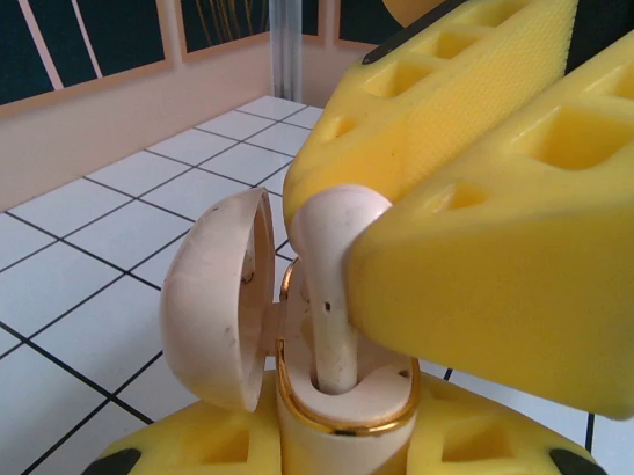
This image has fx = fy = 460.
Question: Which is farther away in this picture, the spot at pixel (1,2) or the spot at pixel (421,141)?
Answer: spot at pixel (1,2)

Question: From the camera's point of view, which is nearer: the spot at pixel (136,71) or the charging case at (330,416)?
Answer: charging case at (330,416)

Question: How far does the earbud at (333,265) sit from the charging case at (330,416)? Give it in meters. Number only.
Answer: 0.021

Question: hey which is further back, the spot at pixel (317,181) or the spot at pixel (96,209)
Answer: spot at pixel (96,209)

